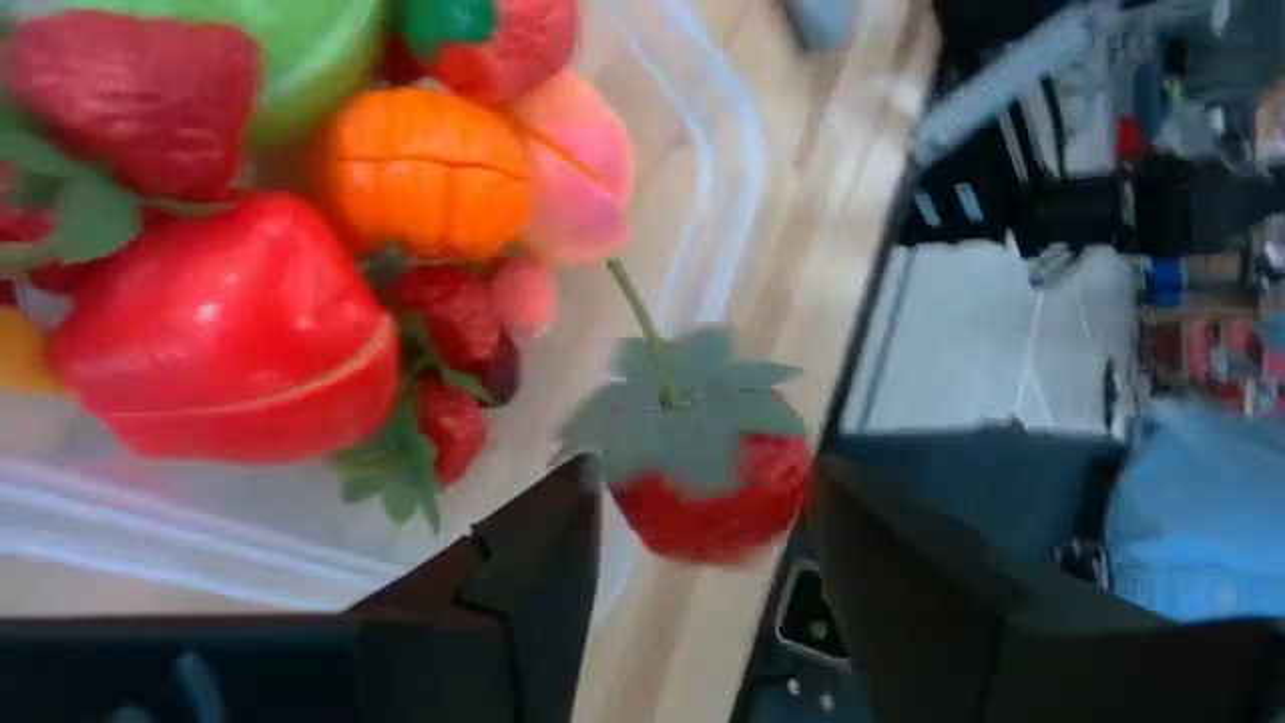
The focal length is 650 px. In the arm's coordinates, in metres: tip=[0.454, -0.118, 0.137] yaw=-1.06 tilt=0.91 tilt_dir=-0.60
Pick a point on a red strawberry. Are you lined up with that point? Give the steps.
Red strawberry: pixel (452, 424)
Where the gripper would land if it went straight down: (430, 447)
Gap right in the picture ≈ 0.004 m
Gap up in the picture ≈ 0.006 m
Picture right, in the arm's axes = (cos(yaw), sin(yaw)) = (cos(-1.06), sin(-1.06)) = (0.489, -0.872)
Picture up, in the arm's axes = (-sin(yaw), cos(yaw)) = (0.872, 0.489)
Move = gap right × picture right + gap up × picture up = 0.004 × (0.489, -0.872) + 0.006 × (0.872, 0.489) = (0.007, -0.001) m
Target = tip + move = (0.454, -0.118) + (0.007, -0.001) = (0.461, -0.119) m
Distance to move = √(0.007² + (-0.001)²) = 0.007 m
Lined up (within 0.02 m)? 0.007 < 0.02, so yes
